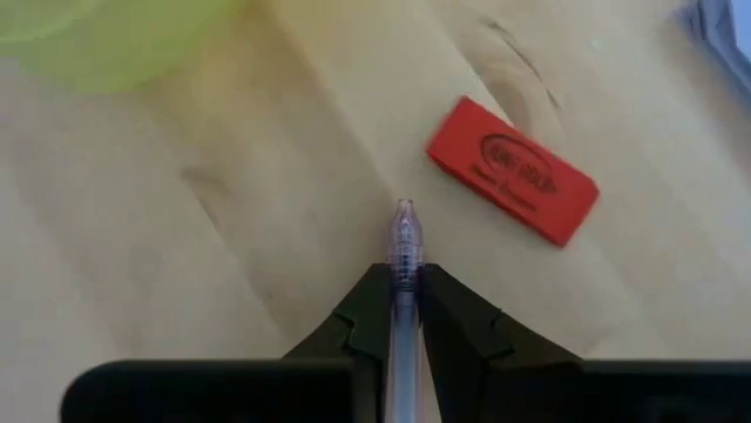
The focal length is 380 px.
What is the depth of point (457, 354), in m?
0.07
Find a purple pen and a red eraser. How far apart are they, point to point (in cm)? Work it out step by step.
Purple pen: at (405, 246), depth ≈ 10.5 cm
Red eraser: at (481, 150), depth ≈ 10.7 cm
Gap in the image plane ≈ 3.4 cm
Depth gap = 10.7 - 10.5 = 0.2 cm
Straight-line distance = √(gap in the image plane² + depth gap²) = √(3.4² + 0.2²) = 3.4 cm
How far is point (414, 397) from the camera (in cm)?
10.1
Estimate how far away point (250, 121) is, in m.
0.12
